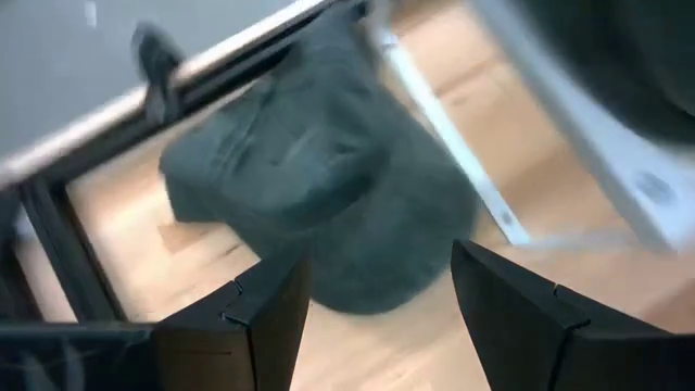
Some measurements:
Along the approach direction, how far is the grey hat @ x=325, y=206 past the fingertips (inches)?
Roughly 5.5 inches.

Does the grey hat @ x=325, y=206 lie on the left-hand or right-hand side of the gripper?
Left.

